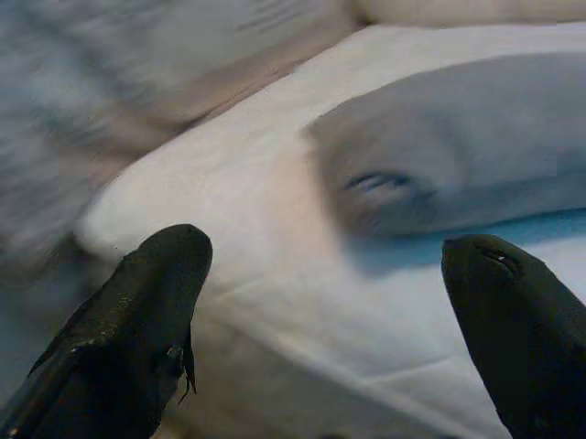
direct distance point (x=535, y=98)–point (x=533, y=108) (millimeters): 12
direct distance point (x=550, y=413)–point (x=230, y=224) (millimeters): 416
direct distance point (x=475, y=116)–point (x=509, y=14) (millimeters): 972
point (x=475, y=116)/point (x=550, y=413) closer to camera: point (x=550, y=413)
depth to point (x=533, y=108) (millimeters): 326
